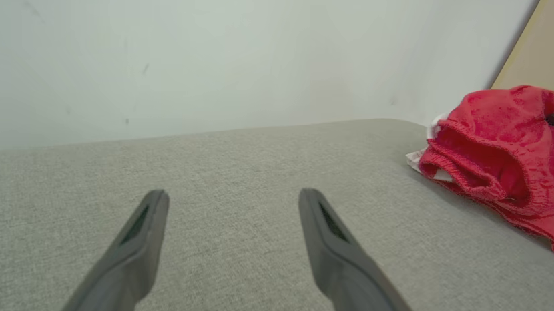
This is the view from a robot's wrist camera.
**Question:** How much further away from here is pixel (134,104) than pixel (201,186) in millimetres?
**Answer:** 286 mm

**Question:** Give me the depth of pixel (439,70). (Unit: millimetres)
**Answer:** 1081 mm

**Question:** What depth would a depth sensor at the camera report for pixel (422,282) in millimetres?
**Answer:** 217 mm

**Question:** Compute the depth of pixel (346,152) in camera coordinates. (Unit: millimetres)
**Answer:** 395 mm

